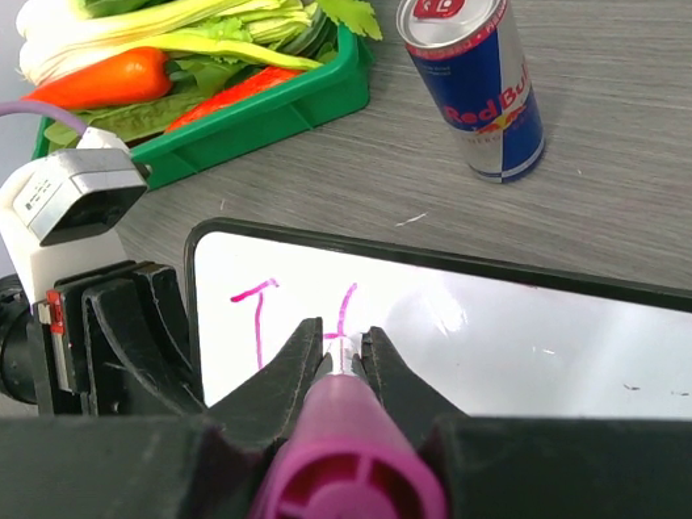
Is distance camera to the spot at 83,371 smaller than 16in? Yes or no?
Yes
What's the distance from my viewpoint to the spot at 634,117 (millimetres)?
313mm
